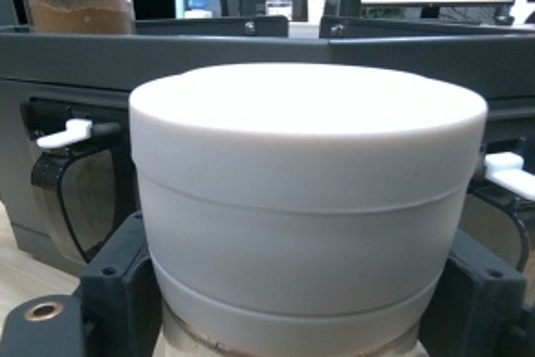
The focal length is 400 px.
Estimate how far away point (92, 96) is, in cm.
17.8
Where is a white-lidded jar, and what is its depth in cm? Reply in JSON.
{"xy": [303, 182], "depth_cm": 5.2}
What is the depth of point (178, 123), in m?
0.05
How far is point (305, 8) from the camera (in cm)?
193.3
